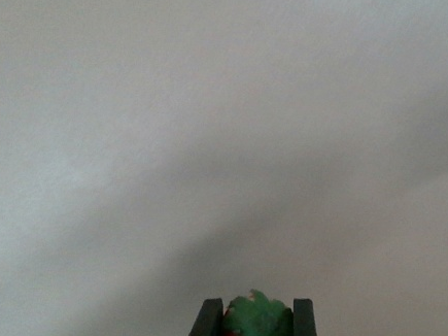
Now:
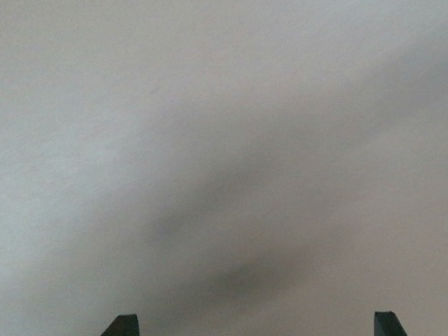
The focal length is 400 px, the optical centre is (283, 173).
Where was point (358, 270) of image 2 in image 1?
[405, 146]
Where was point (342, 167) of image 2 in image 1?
[388, 17]
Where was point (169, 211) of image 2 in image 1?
[195, 75]
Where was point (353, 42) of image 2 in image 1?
out of view
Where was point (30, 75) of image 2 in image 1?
out of view
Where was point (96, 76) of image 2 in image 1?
out of view
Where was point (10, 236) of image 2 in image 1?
[27, 107]
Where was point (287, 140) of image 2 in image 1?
out of view
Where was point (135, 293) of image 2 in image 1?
[156, 175]
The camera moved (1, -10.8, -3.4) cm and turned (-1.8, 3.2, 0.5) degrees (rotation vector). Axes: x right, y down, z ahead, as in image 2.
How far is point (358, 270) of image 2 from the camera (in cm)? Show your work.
Match in image 1: (405, 146)
Lens distortion: small
Corrected for the turn = (405, 146) rotated by (1.8, -3.2, -0.5) degrees = (381, 133)
Disparity in y = 133 - 270 = -137 px
Pixels from centre = 133 - 173 = -40 px
Depth = (focal length * move down - pixels from centre * move ahead) / disparity = (400 * (-10.8) - (-40) * (-3.4)) / (-137) = (-4320 - 136) / (-137) = -4456 / (-137) = 32.5 cm
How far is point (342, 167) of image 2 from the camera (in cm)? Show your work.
Match in image 1: (388, 17)
Lens distortion: small
Corrected for the turn = (388, 17) rotated by (1.8, -3.2, -0.5) degrees = (364, 4)
Disparity in y = 4 - 167 = -163 px
Pixels from centre = 4 - 173 = -169 px
Depth = (focal length * move down - pixels from centre * move ahead) / disparity = (400 * (-10.8) - (-169) * (-3.4)) / (-163) = (-4320 - 574.6) / (-163) = -4894.6 / (-163) = 30.0 cm
